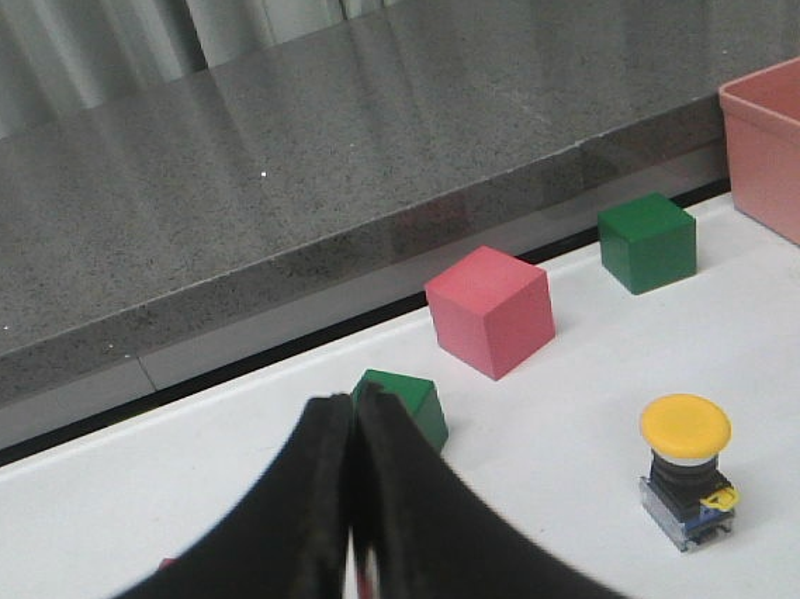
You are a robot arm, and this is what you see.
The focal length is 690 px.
Which vertical rule-of-thirds line is the pink bin seen at (761, 101) farther from: left or right? -> left
Which direction would be a mistaken instruction for sliding from the pink cube seen at (488, 301) over to the green cube seen at (648, 235) in this image, right or left? -> left
A person stands opposite the camera, facing it. Is 'reach left from the green cube seen at (648, 235)' the right advice for getting the pink cube seen at (488, 301)? -> no
